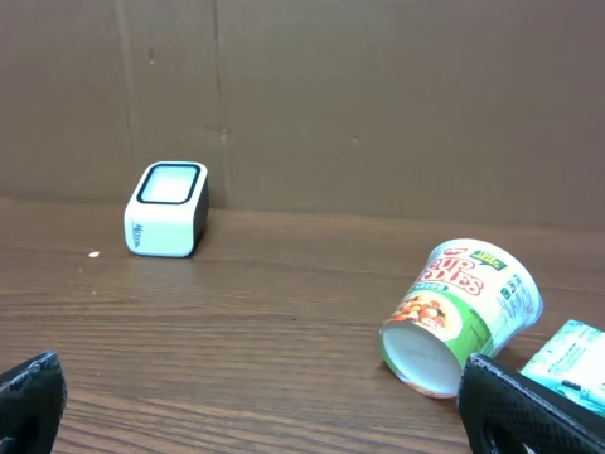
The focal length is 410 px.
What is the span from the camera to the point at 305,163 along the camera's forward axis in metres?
0.61

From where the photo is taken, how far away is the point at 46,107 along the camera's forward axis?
0.61m

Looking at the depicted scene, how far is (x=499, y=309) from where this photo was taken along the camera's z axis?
321 mm

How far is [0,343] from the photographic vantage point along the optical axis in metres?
0.35

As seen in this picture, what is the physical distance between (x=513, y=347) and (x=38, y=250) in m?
0.56

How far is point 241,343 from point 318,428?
4.23 inches

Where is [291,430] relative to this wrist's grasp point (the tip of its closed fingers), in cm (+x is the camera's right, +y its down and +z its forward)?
(0.2, 11.0, 19.6)

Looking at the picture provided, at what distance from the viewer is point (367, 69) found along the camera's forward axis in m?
0.55

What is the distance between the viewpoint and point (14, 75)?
0.59 m

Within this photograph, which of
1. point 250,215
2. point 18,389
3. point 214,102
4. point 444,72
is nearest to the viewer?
point 18,389

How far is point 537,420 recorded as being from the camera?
2.91 inches

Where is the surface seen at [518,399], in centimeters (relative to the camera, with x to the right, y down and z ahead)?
(3.9, 3.1, 7.8)

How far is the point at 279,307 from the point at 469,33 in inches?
15.99

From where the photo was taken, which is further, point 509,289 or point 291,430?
point 509,289

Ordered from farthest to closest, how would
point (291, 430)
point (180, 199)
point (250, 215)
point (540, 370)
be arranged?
point (250, 215) > point (180, 199) > point (540, 370) > point (291, 430)

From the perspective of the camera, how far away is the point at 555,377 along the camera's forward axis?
12.38 inches

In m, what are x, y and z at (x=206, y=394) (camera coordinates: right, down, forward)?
(-0.076, 0.131, 0.315)

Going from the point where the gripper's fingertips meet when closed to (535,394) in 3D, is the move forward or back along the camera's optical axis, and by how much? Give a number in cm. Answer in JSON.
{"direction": "back", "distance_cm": 1.8}

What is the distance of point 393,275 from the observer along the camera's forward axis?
483 mm

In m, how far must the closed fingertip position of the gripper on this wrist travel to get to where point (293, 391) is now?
0.25

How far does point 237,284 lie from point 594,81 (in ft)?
1.63

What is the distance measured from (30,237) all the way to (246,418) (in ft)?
1.44

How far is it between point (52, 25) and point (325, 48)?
39.8cm

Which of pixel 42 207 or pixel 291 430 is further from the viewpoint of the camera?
pixel 42 207

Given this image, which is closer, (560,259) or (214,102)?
(560,259)

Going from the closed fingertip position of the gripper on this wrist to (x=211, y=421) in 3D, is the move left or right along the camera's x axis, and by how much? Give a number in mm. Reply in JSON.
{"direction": "left", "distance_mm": 57}

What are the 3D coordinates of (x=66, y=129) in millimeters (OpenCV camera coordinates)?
(-380, -157, 618)
